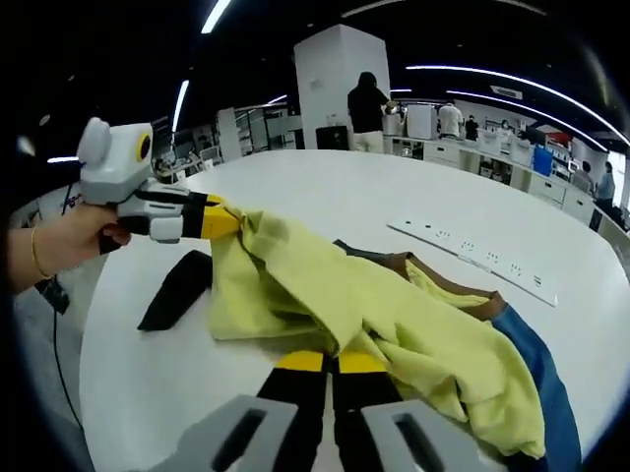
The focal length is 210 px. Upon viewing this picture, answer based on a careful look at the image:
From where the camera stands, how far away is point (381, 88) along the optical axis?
2.240 m

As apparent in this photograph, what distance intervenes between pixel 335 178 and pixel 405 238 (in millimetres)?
357

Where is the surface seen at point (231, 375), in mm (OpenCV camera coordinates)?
(-79, 103, 140)

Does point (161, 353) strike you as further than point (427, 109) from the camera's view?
No

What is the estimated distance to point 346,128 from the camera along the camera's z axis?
2.214m

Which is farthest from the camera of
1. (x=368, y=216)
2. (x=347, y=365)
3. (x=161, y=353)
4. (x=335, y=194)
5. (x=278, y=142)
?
(x=278, y=142)

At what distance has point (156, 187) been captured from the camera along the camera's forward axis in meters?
0.153

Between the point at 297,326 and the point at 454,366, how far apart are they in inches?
4.62

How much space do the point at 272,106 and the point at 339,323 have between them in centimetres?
652.1

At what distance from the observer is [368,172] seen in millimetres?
615

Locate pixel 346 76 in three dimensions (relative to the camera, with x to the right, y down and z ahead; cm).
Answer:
(26.2, -217.4, 185.7)

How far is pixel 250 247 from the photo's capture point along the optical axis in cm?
18.1

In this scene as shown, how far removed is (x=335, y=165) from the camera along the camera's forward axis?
2.389ft

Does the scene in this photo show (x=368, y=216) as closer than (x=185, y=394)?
No

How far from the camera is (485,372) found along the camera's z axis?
9.2cm

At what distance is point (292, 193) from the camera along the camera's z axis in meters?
0.499

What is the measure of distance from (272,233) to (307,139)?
3151mm
